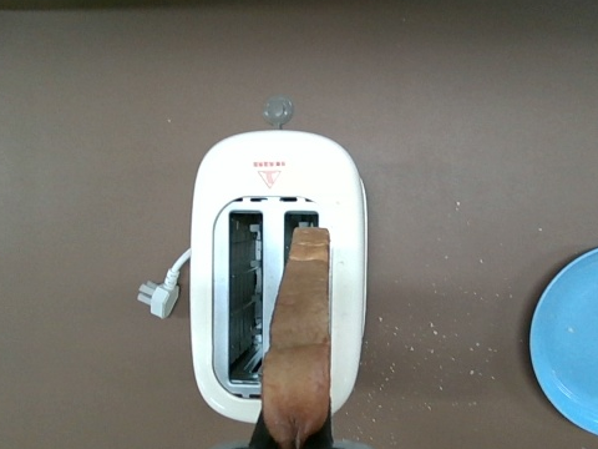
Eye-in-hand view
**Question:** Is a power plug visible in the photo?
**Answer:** Yes, it is visible

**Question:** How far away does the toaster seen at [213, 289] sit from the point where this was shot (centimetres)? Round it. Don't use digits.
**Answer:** Thirty-six centimetres

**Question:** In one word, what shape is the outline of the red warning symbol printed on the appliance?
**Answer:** Triangle

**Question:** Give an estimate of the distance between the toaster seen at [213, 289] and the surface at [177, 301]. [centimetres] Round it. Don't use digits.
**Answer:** Nineteen centimetres

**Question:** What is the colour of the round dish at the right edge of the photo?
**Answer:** Light blue

